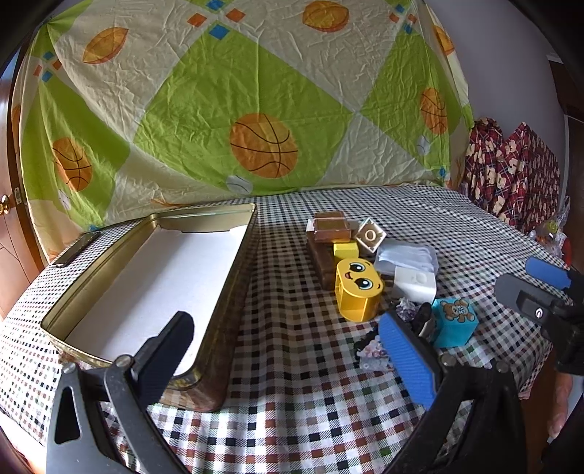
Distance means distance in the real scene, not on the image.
need distance pixel column 239, row 142 to pixel column 260, row 88
~13.6cm
distance from camera to pixel column 239, row 142?
~44.5cm
Which of these two is further from the camera: pixel column 446, row 397, pixel column 260, row 88?
pixel column 260, row 88
Depth reading at pixel column 185, row 122?
~39.2cm
If I drew a straight line from pixel column 449, row 164 to pixel column 288, row 125, how long would it be?
~54.8cm
What's the distance from my viewpoint to pixel column 288, row 125?
~45.0cm
What distance is pixel column 270, row 384 from the camera at?
~13.3cm
Guess how far pixel column 449, row 164 is from the lens.
~55.4cm
